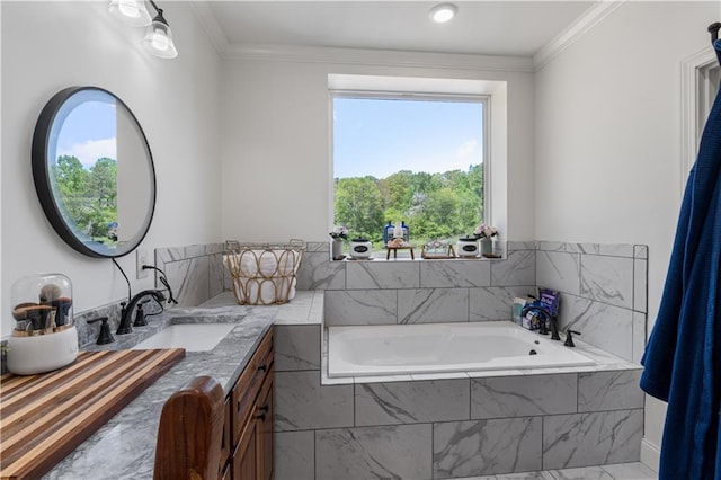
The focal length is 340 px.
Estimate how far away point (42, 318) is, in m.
0.88
